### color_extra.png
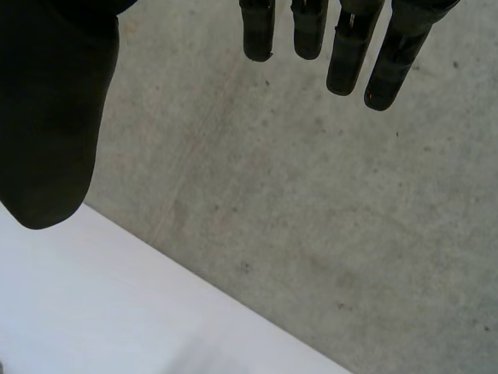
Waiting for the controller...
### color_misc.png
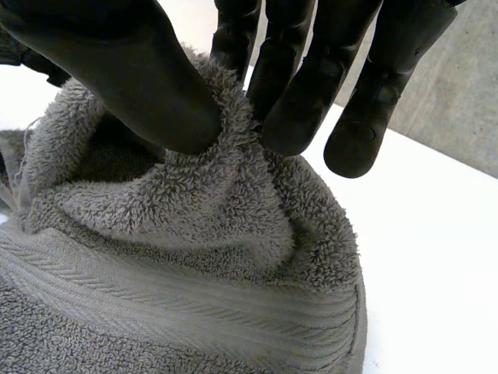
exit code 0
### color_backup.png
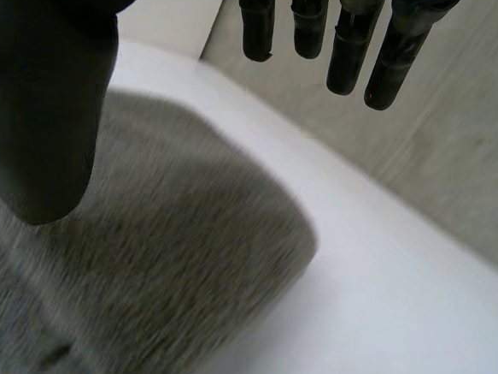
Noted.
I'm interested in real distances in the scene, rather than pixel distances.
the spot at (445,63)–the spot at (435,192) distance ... 22 cm
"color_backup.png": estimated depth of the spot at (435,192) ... 59 cm
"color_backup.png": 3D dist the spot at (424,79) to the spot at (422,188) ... 19 cm
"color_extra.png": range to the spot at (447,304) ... 63 cm
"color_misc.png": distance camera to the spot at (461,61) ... 58 cm
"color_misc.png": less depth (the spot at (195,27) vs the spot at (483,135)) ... the spot at (483,135)
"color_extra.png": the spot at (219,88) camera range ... 68 cm
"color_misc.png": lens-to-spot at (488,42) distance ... 55 cm
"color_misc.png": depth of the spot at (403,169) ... 55 cm
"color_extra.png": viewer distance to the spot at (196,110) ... 70 cm
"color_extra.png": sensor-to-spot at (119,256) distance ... 67 cm
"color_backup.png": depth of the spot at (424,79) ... 57 cm
